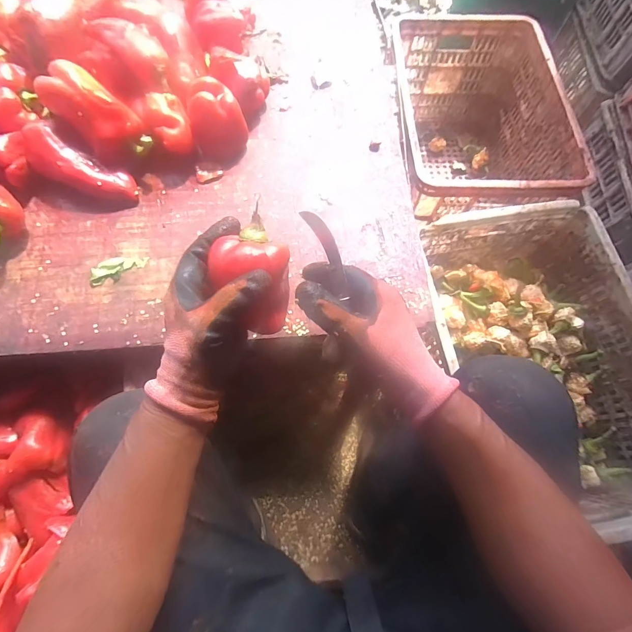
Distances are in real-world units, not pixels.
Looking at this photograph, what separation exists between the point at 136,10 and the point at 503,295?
0.828 m

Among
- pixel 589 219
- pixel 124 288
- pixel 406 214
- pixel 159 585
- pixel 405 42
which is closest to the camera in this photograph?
pixel 159 585

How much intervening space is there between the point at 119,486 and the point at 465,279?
26.02 inches

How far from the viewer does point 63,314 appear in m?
0.474

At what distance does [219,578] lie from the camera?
0.327 m

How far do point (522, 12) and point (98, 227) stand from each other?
110.8cm

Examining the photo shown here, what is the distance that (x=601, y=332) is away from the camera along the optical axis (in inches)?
25.53

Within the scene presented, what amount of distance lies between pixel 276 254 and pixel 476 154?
0.954 m

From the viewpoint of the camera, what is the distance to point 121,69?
53.3cm

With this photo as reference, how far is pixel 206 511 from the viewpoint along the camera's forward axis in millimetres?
343

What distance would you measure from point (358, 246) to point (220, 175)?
0.250 meters

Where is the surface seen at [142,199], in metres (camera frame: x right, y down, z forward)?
(-0.267, -0.181, 0.539)

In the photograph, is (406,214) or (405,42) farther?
(405,42)

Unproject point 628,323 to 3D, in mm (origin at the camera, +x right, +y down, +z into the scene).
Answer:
(531, 12, 590)

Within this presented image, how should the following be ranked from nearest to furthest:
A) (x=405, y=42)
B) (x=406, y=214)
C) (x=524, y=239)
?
(x=406, y=214) → (x=524, y=239) → (x=405, y=42)

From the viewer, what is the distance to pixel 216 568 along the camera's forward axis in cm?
32.8

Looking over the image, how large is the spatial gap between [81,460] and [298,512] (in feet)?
1.685

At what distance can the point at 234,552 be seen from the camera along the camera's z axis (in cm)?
34.7

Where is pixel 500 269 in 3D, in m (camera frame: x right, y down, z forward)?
(0.407, -0.103, 0.768)

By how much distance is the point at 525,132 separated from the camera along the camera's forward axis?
0.879 m

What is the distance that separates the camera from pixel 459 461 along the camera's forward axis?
10.94 inches

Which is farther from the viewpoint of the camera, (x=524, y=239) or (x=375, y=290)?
(x=524, y=239)

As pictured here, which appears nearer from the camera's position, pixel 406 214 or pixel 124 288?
pixel 124 288
